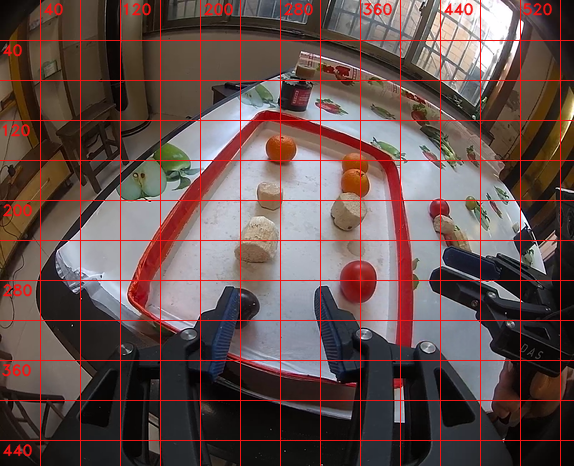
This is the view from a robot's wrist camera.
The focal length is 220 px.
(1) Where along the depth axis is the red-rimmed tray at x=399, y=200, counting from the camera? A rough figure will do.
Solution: 23 centimeters.
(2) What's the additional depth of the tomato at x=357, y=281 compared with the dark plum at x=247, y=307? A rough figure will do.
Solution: 2 centimeters.
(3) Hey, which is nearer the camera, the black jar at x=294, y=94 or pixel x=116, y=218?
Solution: Pixel x=116, y=218.
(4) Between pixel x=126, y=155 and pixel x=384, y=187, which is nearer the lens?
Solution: Pixel x=384, y=187.
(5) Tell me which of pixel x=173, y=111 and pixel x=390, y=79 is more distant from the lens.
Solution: Pixel x=173, y=111.
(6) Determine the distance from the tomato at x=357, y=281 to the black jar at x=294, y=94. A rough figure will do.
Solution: 34 centimeters.
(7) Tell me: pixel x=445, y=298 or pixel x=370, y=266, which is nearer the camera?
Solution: Pixel x=370, y=266.
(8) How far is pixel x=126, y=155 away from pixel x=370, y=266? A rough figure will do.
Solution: 165 centimeters.
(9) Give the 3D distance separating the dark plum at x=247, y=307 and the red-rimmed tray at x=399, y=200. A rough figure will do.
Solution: 21 centimeters.
